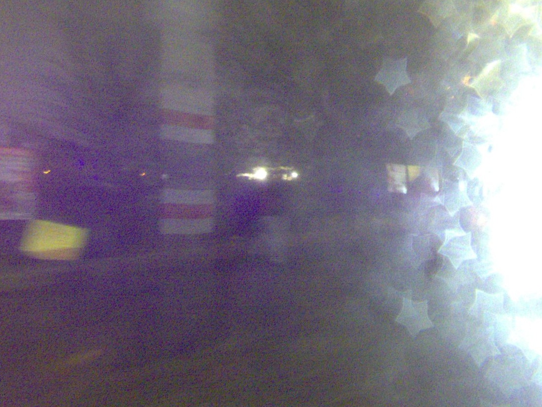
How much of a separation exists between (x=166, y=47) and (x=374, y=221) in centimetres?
1074

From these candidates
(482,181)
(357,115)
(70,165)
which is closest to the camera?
(70,165)

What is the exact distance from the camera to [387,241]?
1069 cm

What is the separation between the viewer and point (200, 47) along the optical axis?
11.2ft

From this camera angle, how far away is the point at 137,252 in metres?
9.00

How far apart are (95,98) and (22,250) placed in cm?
348

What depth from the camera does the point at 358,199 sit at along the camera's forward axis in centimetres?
1279

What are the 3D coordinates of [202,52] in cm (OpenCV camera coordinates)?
(-47, -101, 337)

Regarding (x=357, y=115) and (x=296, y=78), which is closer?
(x=296, y=78)

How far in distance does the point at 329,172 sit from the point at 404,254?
372 cm

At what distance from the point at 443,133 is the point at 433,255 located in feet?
32.7

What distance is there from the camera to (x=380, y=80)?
13.5m

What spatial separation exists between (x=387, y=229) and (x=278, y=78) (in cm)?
500

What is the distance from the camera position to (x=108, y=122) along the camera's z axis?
30.8 feet

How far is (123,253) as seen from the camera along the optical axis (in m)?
8.70

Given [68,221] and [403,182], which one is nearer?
[68,221]

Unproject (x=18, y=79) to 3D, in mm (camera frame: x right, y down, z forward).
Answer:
(-5385, -2555, 10592)

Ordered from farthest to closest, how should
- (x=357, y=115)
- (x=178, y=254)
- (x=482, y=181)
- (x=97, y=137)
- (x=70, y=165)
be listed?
(x=482, y=181) > (x=357, y=115) > (x=97, y=137) > (x=70, y=165) > (x=178, y=254)

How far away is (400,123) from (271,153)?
4.07m

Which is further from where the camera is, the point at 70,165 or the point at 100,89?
the point at 100,89

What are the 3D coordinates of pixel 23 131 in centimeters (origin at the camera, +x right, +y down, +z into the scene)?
(-426, -120, 860)

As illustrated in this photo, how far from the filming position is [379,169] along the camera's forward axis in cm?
1531

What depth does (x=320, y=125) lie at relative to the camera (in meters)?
13.6
